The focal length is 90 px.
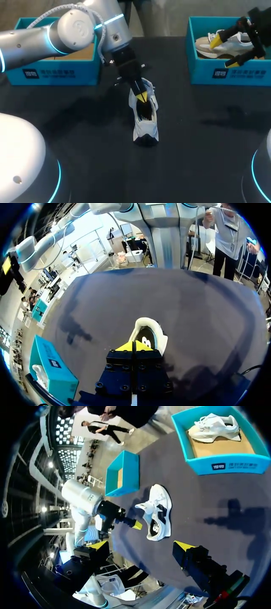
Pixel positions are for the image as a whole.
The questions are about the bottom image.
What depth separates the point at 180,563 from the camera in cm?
7.8

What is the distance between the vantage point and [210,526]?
0.926 ft

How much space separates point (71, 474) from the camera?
5503mm

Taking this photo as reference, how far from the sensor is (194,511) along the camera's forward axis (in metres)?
0.344

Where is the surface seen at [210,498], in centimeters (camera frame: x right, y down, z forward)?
(28.1, -4.9, 28.3)

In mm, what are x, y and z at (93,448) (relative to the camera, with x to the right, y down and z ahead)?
(-3899, -5036, 5211)

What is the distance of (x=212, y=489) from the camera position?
27.0 centimetres

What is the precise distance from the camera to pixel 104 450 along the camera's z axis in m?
4.198

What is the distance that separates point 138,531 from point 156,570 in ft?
1.049

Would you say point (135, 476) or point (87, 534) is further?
point (87, 534)

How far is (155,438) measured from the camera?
1436 mm

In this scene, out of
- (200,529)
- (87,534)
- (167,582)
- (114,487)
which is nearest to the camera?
(200,529)

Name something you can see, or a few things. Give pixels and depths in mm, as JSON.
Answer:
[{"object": "shoe", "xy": [159, 512], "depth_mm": 406}]

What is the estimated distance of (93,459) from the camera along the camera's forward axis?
5901 millimetres

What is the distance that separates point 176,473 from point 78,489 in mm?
451

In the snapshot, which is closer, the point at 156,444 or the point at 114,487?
the point at 156,444

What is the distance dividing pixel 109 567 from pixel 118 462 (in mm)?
3488

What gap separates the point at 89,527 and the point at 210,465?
365.2cm
